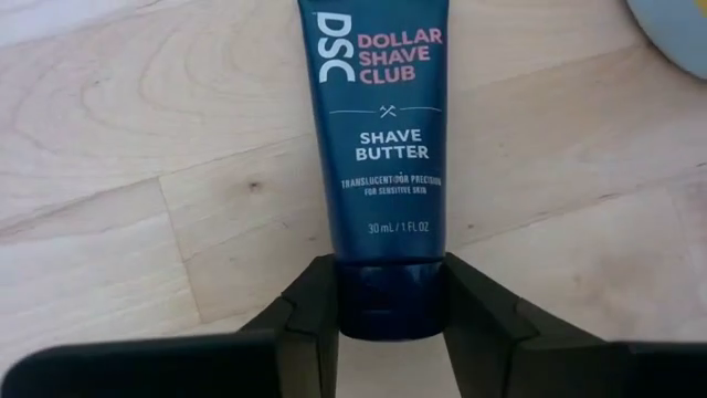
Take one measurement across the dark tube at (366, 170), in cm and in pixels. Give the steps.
Actual size ≈ 3.1 cm
Opposite edges: (323, 170), (444, 170)
Apparent size = 444 - 323 = 121 px
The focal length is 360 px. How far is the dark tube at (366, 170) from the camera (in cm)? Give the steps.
Depth = focal length × actual size / apparent size = 360 × 3.1 / 121 = 9.2 cm
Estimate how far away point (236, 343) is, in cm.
3.6
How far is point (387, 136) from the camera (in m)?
0.09
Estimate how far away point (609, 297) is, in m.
0.11
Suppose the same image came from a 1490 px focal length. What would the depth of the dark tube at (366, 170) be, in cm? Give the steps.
Depth = focal length × actual size / apparent size = 1490 × 3.1 / 121 = 38.2 cm
